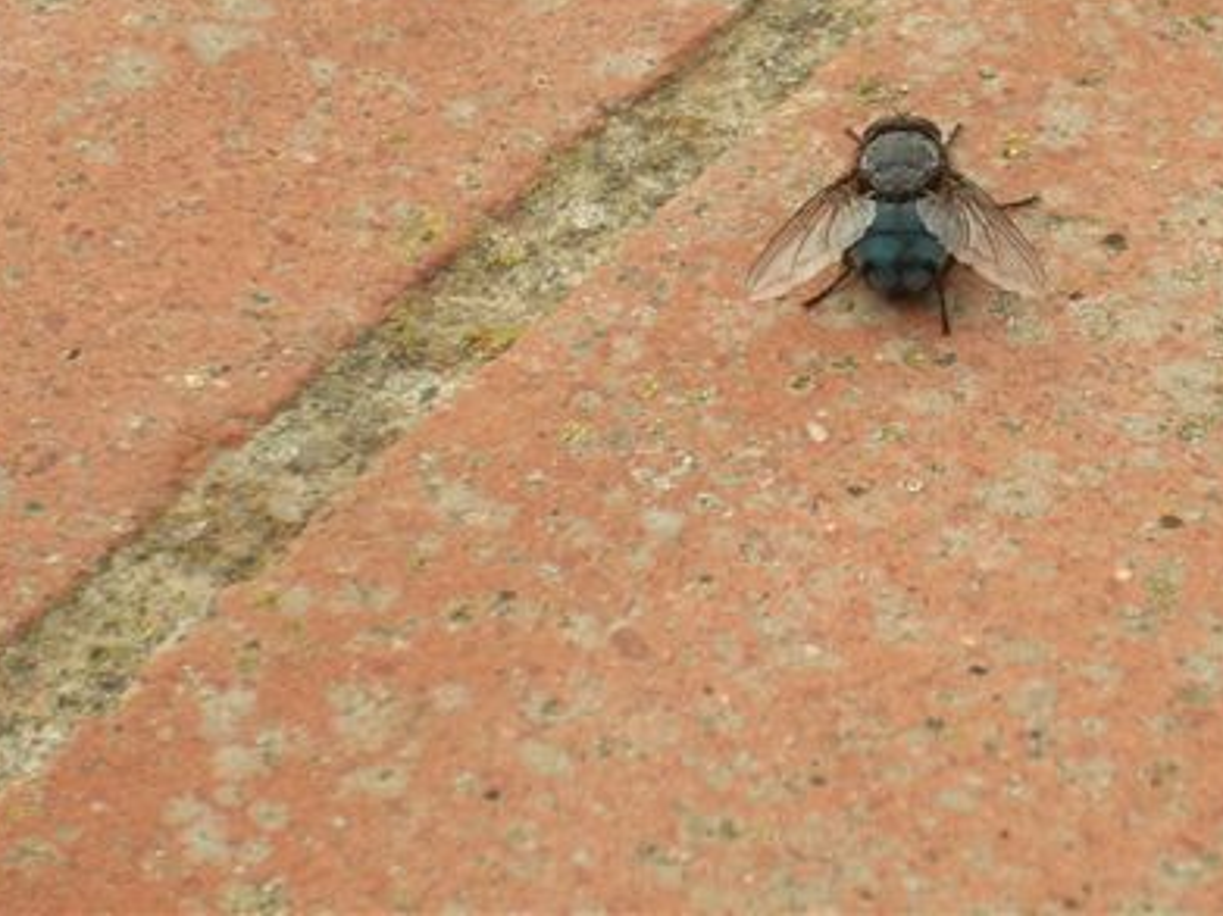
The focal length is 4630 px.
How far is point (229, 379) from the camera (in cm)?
28.6
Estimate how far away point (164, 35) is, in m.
0.309
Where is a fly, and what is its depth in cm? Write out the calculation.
Pixel: (899, 223)
Endpoints: (764, 245), (1036, 198)
Apparent size = √((1036 − 764)² + (245 − 198)²) = 276 px
Real size ≈ 1.7 cm
Depth = focal length × real size / apparent size = 4630 × 1.7 / 276 = 28.5 cm
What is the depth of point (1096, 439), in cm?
27.5
